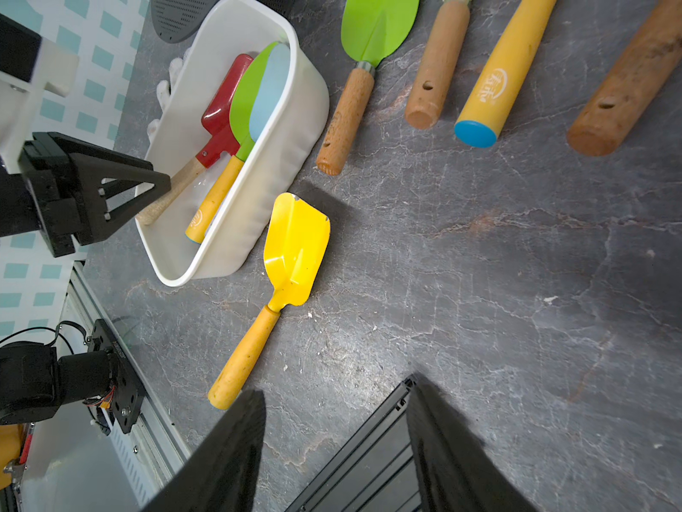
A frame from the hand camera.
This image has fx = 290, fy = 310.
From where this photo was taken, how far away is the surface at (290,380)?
About 267 mm.
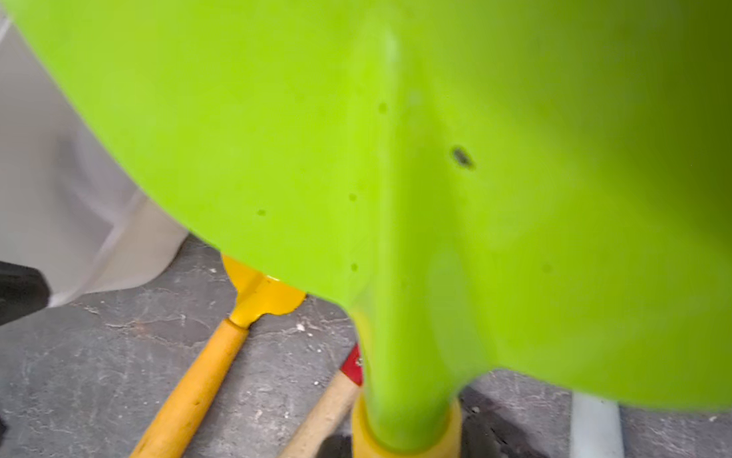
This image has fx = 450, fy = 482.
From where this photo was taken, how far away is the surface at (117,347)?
About 325 mm.
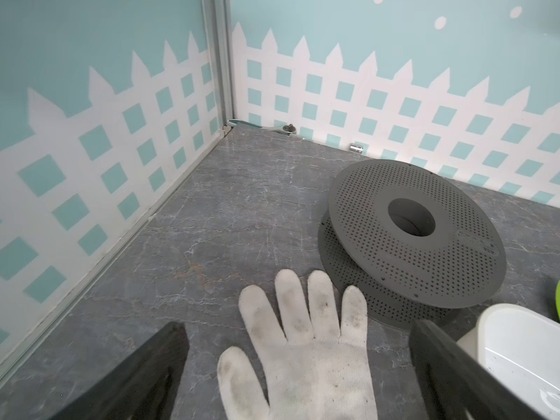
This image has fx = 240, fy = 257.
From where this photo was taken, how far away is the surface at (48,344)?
About 226 mm.
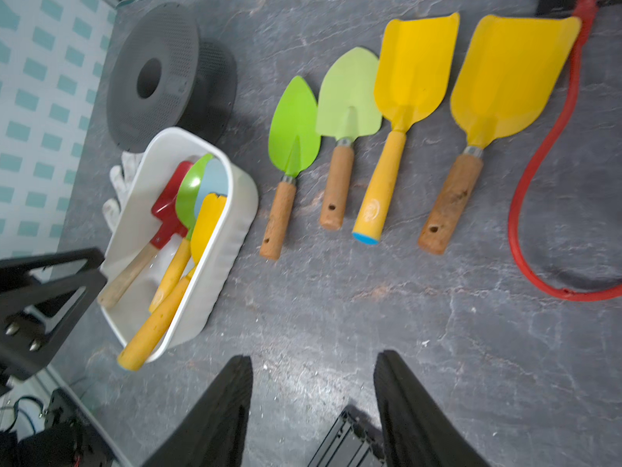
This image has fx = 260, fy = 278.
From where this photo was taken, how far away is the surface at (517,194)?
About 203 mm.
